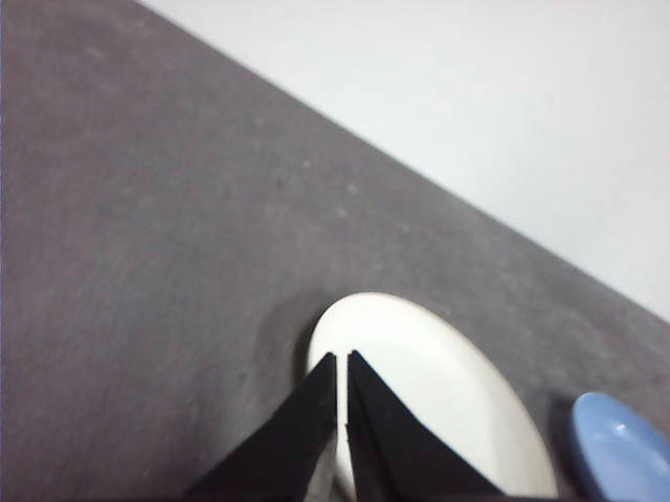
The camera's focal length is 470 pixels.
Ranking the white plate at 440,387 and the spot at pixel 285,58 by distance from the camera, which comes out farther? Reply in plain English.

It's the spot at pixel 285,58.

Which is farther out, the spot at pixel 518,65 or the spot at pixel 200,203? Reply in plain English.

My answer is the spot at pixel 518,65.

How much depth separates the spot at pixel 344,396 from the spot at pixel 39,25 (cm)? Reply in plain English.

13.5 cm more distance.

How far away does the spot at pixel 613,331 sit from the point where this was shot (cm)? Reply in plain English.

It's roughly 76.7 cm from the lens.

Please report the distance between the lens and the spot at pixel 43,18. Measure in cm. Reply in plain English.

Its depth is about 45.6 cm.

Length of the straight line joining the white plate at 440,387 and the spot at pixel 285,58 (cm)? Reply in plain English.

They're about 49.9 cm apart.

